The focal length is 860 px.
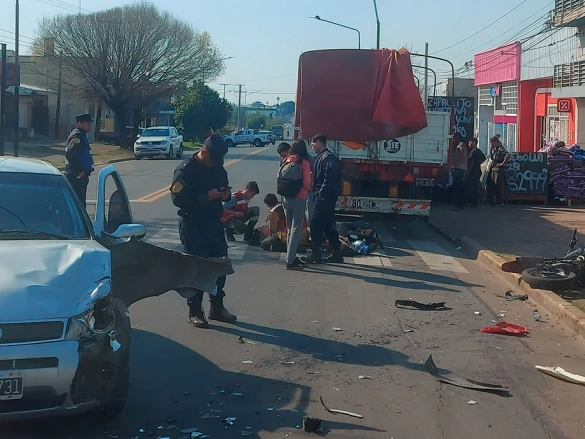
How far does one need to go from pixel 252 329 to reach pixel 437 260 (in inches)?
224

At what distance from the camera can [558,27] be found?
3958cm

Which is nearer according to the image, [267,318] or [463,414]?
[463,414]

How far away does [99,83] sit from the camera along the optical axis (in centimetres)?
5893

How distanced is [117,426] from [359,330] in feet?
11.7

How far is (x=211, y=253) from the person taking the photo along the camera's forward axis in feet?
27.7

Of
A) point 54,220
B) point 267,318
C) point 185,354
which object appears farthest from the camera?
point 267,318

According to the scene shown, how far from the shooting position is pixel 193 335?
26.6 ft

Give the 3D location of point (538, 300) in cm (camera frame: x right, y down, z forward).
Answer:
(293, 97, 1021)

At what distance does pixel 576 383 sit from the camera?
6951mm

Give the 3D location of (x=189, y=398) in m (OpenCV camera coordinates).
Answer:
(-0.74, 1.28, 6.17)

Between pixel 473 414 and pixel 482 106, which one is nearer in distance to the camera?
pixel 473 414

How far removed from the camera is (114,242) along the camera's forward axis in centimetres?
683

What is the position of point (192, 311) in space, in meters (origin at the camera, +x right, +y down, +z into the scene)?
(-0.99, 0.91, 8.49)

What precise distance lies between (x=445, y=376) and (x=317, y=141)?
20.3 feet

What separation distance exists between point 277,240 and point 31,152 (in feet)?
110

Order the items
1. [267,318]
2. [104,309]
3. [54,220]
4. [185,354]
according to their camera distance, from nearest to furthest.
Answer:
[104,309] < [54,220] < [185,354] < [267,318]

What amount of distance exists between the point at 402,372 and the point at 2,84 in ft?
101

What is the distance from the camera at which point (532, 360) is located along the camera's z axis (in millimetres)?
7639

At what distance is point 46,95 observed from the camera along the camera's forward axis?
62776 mm

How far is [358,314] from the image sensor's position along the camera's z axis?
9.35 m

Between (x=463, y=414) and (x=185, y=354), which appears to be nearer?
(x=463, y=414)

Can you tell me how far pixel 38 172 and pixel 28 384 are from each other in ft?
7.74
